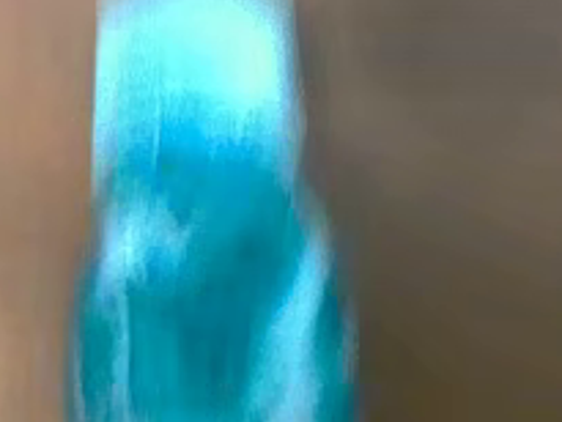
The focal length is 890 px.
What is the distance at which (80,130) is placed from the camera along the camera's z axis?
17.1 centimetres

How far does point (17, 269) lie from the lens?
0.160 m

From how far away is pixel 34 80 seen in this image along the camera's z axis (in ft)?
0.563

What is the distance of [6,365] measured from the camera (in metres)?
0.155

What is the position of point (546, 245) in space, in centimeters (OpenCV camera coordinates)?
(5.4, 0.7, 18.7)

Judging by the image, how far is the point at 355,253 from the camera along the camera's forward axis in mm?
176

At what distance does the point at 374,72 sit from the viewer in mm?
189

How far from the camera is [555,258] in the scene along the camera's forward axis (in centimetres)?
18.6

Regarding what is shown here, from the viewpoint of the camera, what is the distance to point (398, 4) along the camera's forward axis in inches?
7.68

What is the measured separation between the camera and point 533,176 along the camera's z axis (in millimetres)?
190

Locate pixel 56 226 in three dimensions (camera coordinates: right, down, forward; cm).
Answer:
(-4.2, 0.3, 16.4)
